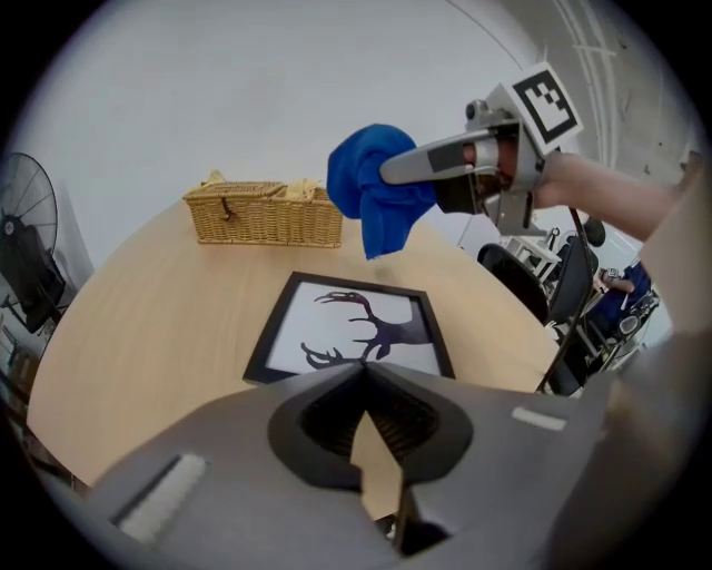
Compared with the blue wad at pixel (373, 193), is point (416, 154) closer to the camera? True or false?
True.

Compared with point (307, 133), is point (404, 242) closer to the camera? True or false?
True.

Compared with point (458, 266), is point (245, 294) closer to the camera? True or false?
True.

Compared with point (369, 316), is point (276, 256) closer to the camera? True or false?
False.

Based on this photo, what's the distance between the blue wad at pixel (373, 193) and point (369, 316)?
Approximately 13.7 centimeters.

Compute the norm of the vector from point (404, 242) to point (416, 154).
Approximately 8.9 centimeters.

